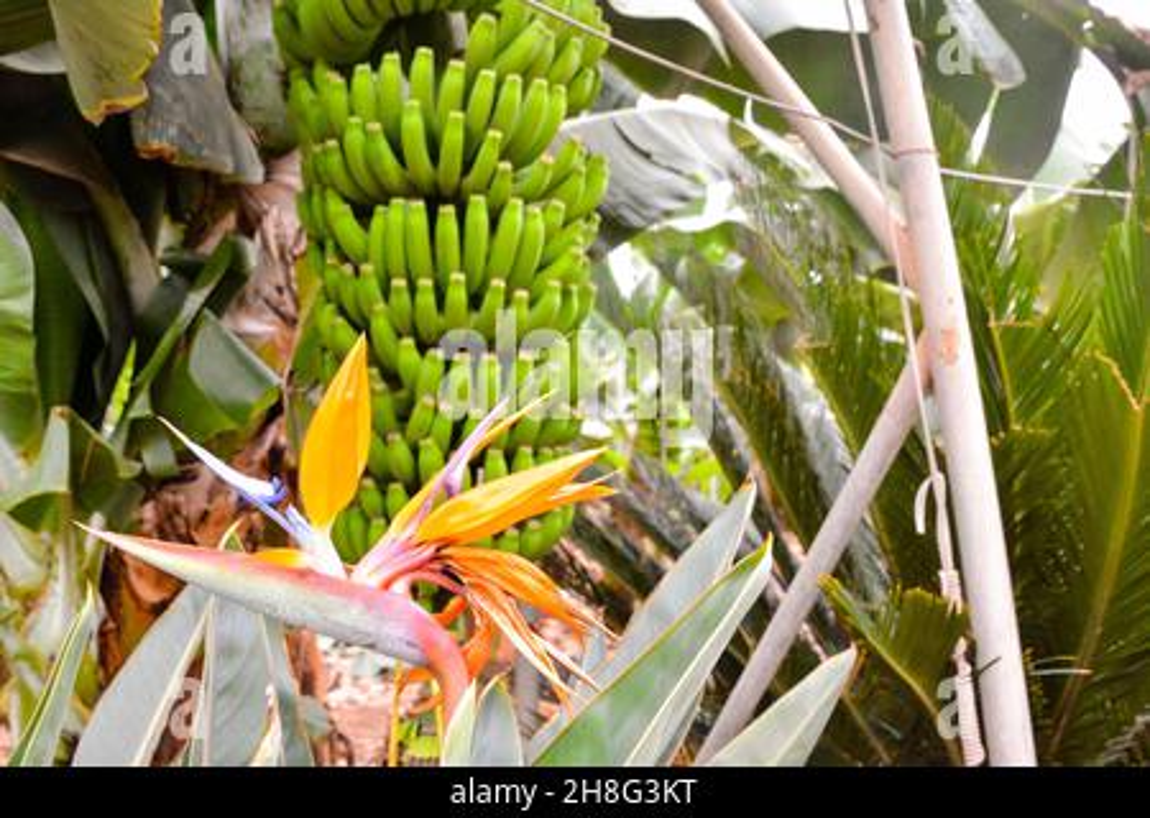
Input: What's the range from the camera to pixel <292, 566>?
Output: 89.4 centimetres
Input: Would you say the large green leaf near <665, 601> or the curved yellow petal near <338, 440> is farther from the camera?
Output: the large green leaf
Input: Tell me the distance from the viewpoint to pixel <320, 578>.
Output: 89.3 centimetres
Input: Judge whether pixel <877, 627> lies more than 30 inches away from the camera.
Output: yes
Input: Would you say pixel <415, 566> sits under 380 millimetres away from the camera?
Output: no
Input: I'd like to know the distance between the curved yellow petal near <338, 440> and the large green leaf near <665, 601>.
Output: 23.1 centimetres
